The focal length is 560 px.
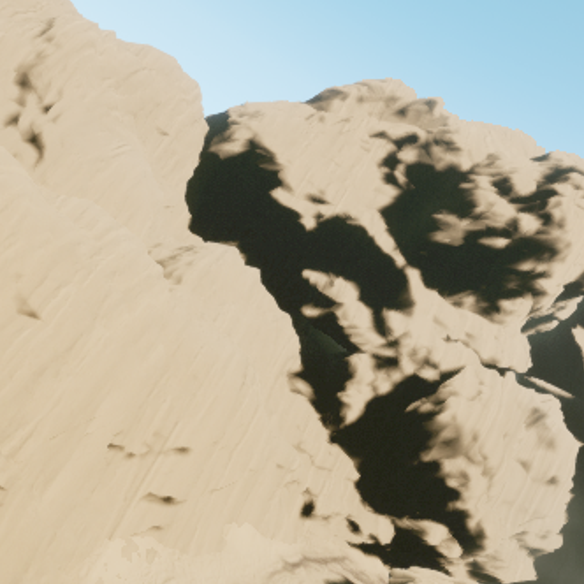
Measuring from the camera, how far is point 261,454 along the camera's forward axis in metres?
38.0

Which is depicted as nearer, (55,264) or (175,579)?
(55,264)

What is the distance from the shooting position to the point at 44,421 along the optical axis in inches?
862

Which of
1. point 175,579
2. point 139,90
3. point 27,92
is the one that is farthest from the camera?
point 139,90

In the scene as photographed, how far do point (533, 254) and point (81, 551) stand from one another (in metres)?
40.7

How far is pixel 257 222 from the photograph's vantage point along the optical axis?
5488 centimetres

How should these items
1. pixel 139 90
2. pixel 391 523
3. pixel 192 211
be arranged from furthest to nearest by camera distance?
pixel 192 211, pixel 391 523, pixel 139 90

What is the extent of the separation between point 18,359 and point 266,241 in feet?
111

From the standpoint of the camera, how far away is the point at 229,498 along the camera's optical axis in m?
36.0

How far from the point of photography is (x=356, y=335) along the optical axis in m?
48.1

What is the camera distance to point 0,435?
20.5 m

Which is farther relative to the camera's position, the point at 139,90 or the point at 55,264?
the point at 139,90

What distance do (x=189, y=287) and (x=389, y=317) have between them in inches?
740

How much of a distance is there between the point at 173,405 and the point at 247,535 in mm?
11490

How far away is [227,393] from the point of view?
3247 cm

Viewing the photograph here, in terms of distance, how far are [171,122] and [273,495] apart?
32.4m

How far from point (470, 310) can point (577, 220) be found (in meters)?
11.4

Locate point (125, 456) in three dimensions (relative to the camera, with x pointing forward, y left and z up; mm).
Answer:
(29266, 8570, -8198)

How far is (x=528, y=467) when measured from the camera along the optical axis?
2022 inches

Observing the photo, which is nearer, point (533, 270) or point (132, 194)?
point (132, 194)

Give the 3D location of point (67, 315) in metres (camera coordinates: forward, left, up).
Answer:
(23.84, 9.77, -0.98)

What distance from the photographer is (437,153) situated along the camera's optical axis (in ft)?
188

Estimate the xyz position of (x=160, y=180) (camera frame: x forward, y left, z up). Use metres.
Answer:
(48.00, 11.67, 9.96)
